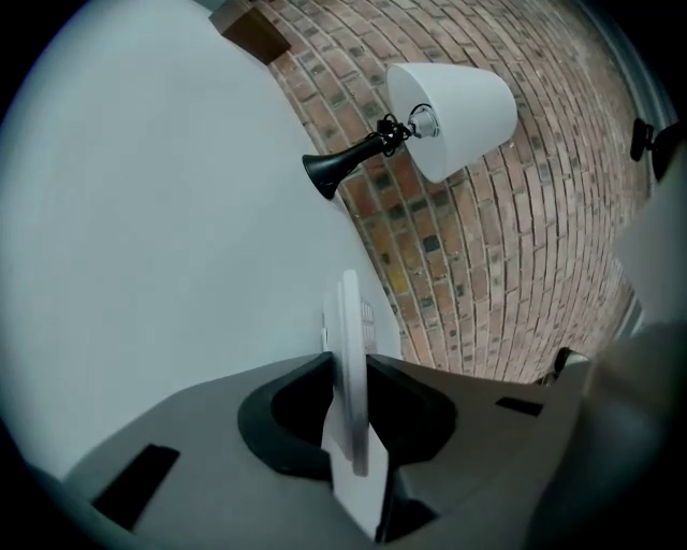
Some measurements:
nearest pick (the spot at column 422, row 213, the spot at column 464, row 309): The spot at column 422, row 213
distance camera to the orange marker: Orange marker not visible
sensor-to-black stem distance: 25 cm
